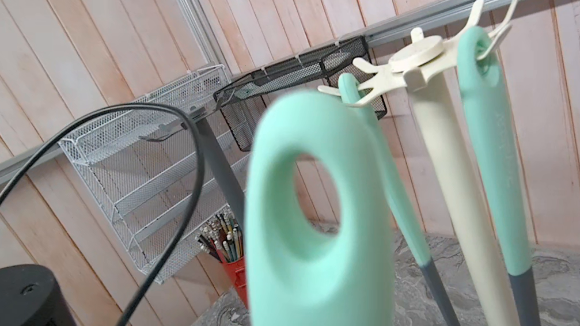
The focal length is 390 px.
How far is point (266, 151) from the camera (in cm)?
6.3
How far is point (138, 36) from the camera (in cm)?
83.3
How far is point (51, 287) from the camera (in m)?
0.174
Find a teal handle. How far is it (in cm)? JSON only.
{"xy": [484, 95], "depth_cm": 15.5}
